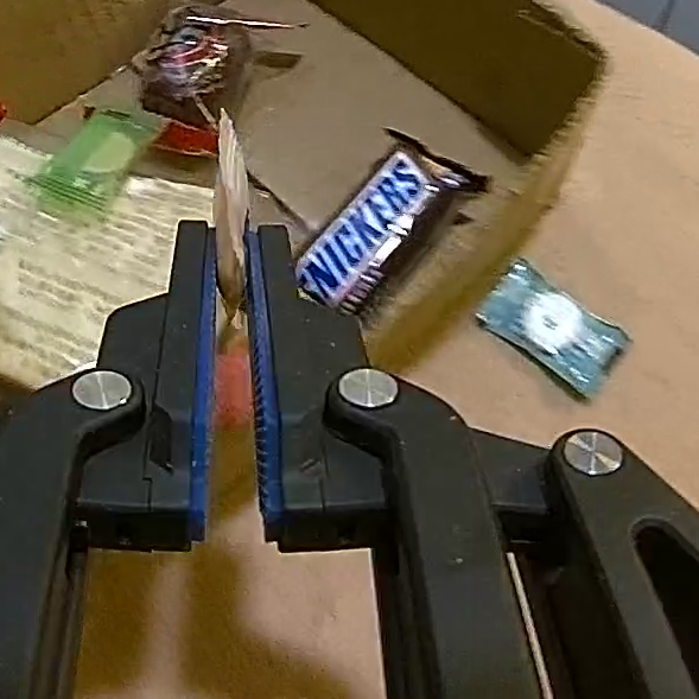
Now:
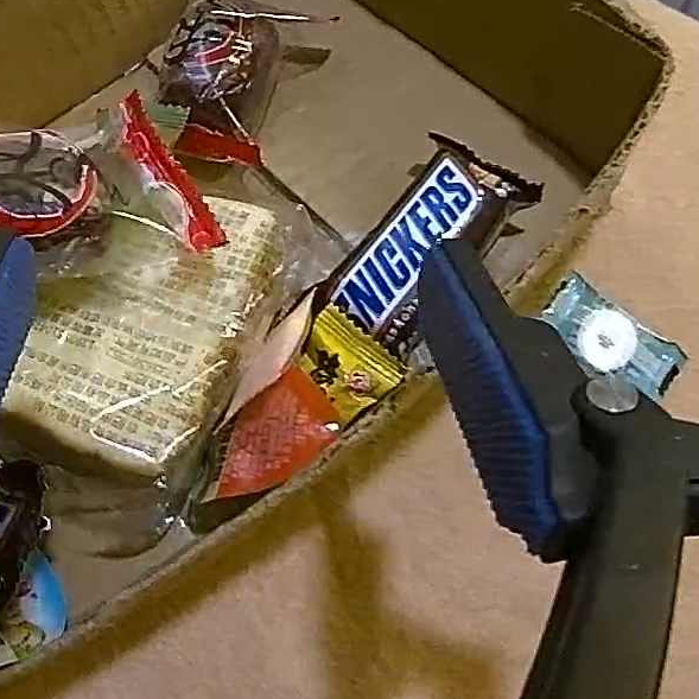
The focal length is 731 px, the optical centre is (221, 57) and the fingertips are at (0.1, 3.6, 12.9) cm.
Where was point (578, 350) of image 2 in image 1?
[522, 330]
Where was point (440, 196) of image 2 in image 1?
[393, 186]
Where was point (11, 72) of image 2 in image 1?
[3, 72]
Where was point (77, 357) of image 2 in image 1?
[60, 321]
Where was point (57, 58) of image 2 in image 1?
[46, 59]
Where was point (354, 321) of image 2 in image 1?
[312, 296]
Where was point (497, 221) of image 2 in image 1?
[447, 209]
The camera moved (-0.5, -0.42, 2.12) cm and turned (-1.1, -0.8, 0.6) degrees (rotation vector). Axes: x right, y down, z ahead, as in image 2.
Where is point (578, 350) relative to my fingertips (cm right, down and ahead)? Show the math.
Same point in image 1: (522, 330)
Lens distortion: too large to triangulate
Estimated depth ≈ 17.1 cm
Right of the camera ≈ 9.8 cm
Down from the camera ≈ 8.0 cm
From the fingertips = (right, down, depth) - fingertips = (9.8, 8.0, 17.1) - (0.1, 3.6, 12.9) = (9.7, 4.4, 4.2) cm
Is that point where the fingertips would close? no
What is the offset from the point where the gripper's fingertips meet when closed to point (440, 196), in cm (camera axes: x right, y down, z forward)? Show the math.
Same point in image 1: (393, 186)
Lens distortion: too large to triangulate
Estimated depth ≈ 18.6 cm
Right of the camera ≈ 5.8 cm
Down from the camera ≈ 3.7 cm
From the fingertips = (right, down, depth) - fingertips = (5.8, 3.7, 18.6) - (0.1, 3.6, 12.9) = (5.7, 0.1, 5.7) cm
Is that point where the fingertips would close? no
